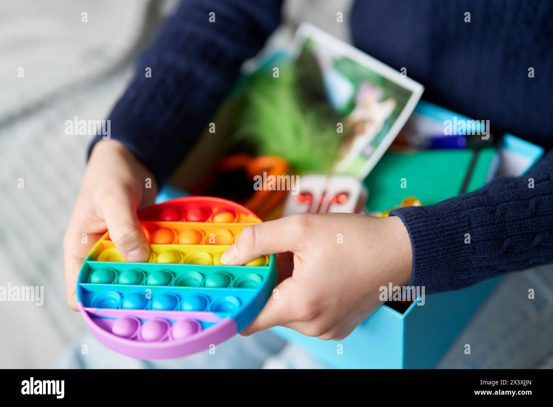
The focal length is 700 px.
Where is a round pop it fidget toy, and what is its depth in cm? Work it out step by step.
Pixel: (175, 283)
Edges: (86, 322), (272, 254)
Size in the image = sqrt((272 - 86)^2 + (322 - 254)^2) = 198 px
Actual size: about 11.7 cm
Depth = focal length * actual size / size in the image = 700 * 11.7 / 198 = 41.4 cm
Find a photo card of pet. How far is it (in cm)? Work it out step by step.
Pixel: (353, 97)
Edges: (304, 24), (387, 147)
Size in the image = sqrt((387 - 304)^2 + (147 - 24)^2) = 148 px
Actual size: about 12.1 cm
Depth = focal length * actual size / size in the image = 700 * 12.1 / 148 = 57.2 cm
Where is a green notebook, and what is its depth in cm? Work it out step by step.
Pixel: (427, 176)
Edges: (368, 187), (496, 160)
Size in the image = sqrt((496 - 368)^2 + (187 - 160)^2) = 131 px
Actual size: about 10.4 cm
Depth = focal length * actual size / size in the image = 700 * 10.4 / 131 = 55.6 cm
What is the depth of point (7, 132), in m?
0.732
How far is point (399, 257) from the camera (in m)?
0.424
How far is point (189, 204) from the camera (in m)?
0.467
